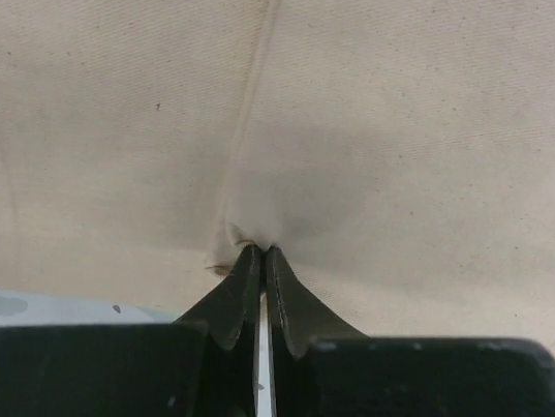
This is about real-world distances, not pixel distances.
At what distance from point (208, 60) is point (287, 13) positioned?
1.00 inches

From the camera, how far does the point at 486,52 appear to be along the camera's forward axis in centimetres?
11.1

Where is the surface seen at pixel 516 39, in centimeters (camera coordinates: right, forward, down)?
(6.4, 10.9, -4.5)

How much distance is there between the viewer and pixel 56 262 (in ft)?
0.514

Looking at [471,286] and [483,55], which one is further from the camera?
[471,286]

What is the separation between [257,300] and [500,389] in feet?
0.217

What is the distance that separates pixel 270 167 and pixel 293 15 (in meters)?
0.045

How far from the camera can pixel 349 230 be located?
144 millimetres

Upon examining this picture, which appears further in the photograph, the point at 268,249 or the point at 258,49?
the point at 268,249

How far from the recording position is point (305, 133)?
4.90 inches

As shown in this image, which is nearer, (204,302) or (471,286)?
(204,302)

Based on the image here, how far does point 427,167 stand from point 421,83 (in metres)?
0.027

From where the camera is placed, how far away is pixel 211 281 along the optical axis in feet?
0.526

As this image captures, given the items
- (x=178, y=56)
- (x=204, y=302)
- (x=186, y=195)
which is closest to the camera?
(x=204, y=302)

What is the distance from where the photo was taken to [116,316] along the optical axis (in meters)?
0.176

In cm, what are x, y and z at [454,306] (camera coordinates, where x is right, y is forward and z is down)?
(7.0, 16.2, 3.9)

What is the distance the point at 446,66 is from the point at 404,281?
0.263 feet

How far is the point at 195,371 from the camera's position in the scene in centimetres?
3.4

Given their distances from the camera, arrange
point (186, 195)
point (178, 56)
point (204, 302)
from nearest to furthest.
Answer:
point (204, 302) → point (178, 56) → point (186, 195)

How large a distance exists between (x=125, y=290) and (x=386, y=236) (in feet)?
0.345

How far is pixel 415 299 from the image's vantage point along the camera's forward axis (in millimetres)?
161

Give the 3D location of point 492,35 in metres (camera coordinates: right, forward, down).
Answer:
(0.057, 0.109, -0.046)

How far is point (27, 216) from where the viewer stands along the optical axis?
145mm
